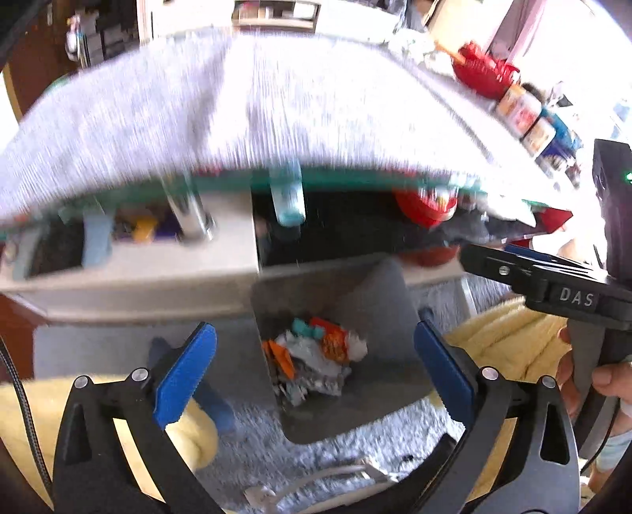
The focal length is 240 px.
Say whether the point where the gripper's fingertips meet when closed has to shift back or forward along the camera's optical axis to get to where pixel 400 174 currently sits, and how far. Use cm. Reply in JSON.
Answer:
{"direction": "forward", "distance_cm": 3.4}

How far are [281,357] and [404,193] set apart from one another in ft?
1.124

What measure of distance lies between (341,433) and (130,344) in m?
0.449

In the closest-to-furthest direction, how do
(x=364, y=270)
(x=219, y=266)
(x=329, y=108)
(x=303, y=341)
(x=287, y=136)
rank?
1. (x=287, y=136)
2. (x=329, y=108)
3. (x=219, y=266)
4. (x=364, y=270)
5. (x=303, y=341)

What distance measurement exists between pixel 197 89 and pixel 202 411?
394mm

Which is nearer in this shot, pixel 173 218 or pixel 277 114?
pixel 277 114

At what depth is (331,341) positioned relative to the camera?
16.44 inches

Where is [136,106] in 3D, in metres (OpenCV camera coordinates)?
(-0.173, -0.142, 0.152)

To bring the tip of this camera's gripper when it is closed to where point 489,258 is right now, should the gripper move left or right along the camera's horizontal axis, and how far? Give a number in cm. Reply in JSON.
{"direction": "right", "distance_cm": 10.3}

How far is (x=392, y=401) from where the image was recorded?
23.1 cm

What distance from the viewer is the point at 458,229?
0.406 m

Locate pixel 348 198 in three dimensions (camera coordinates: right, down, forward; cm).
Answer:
(4.8, -8.8, 37.1)

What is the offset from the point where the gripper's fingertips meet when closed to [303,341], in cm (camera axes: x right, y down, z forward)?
(-2.4, 12.1, 28.5)

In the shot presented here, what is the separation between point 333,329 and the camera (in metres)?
0.442

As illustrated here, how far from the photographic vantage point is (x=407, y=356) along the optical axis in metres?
0.260

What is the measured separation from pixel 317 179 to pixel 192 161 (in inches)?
3.16

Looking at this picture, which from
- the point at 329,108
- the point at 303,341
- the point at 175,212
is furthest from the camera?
the point at 303,341

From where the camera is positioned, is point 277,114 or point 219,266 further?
point 219,266

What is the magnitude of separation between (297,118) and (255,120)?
0.106 feet

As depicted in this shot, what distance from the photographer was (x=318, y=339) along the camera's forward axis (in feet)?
1.382

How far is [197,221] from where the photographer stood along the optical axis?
26.2 cm

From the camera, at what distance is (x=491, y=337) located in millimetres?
288

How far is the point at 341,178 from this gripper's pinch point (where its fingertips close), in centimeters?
9.0

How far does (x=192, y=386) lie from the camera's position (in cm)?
8.0

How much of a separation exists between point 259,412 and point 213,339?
1.250ft

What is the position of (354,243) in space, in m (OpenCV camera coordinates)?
(0.052, -0.015, 0.334)
